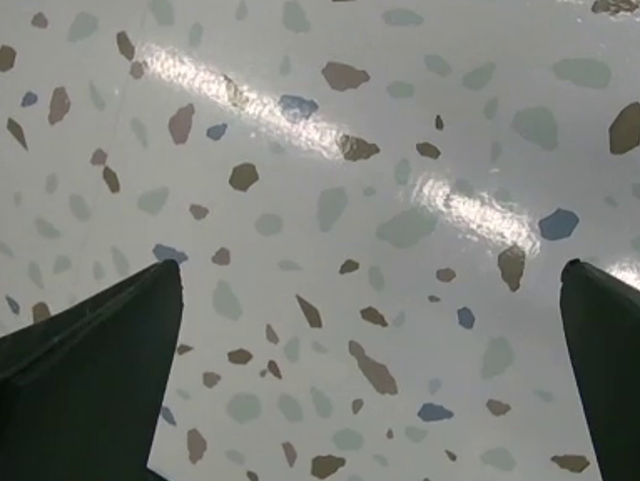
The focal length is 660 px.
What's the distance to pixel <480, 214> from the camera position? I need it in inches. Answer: 10.5 inches
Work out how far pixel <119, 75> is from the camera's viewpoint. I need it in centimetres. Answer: 31.8 centimetres
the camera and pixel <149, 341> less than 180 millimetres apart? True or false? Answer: true
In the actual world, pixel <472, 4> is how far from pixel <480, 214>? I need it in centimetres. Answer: 8.4 centimetres
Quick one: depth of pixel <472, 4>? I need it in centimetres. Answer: 24.6 centimetres
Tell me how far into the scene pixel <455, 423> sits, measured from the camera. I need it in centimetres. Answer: 29.6 centimetres
